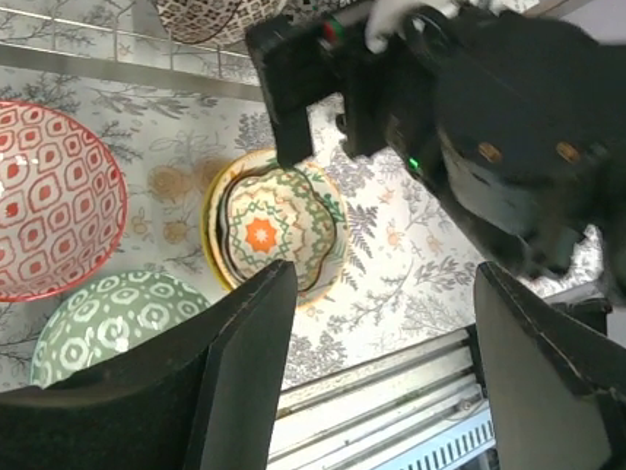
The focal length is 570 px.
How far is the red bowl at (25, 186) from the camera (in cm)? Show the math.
True span: about 11.6 cm
Edges: (26, 104), (26, 299)
Span in pixels = 299 - 104 = 195 px
Distance from the camera = focal length * true span / span in pixels = 570 * 11.6 / 195 = 33.9 cm
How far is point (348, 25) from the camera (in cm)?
24.1
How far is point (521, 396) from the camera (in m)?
0.102
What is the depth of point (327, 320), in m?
0.509
